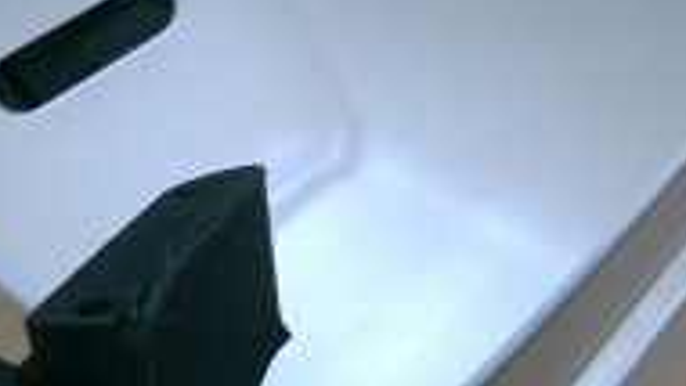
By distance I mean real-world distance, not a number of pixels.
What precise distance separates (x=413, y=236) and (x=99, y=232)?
12.9 cm

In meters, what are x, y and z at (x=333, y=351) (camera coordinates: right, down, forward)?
(-0.003, 0.064, 0.319)

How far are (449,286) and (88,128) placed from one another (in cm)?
15.9

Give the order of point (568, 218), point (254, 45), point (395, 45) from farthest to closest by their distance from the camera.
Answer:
point (254, 45)
point (395, 45)
point (568, 218)

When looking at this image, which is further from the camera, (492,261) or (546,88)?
(492,261)

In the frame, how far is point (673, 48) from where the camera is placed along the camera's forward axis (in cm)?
24.5

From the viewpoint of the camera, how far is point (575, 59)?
0.281 meters

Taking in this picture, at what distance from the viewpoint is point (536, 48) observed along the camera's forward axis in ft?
0.961

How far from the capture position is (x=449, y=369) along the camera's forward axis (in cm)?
30.2

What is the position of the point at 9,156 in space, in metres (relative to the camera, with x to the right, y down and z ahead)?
(-0.121, -0.013, 0.321)

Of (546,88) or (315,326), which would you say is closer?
(546,88)

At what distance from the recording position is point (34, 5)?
0.321 metres

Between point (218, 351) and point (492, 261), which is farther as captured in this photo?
point (492, 261)

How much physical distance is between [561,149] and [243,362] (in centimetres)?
23.9

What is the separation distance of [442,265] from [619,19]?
0.433 ft

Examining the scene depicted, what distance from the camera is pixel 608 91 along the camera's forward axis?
0.909ft

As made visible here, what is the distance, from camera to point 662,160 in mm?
271

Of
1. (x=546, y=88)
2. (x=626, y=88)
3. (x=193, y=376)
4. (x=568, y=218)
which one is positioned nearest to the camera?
(x=193, y=376)

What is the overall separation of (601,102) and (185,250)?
229 millimetres

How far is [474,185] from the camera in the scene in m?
0.354

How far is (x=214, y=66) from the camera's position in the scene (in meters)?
0.368

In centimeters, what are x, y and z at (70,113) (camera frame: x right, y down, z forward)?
(-10.4, -3.0, 33.7)

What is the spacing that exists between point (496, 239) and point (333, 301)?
0.075 m
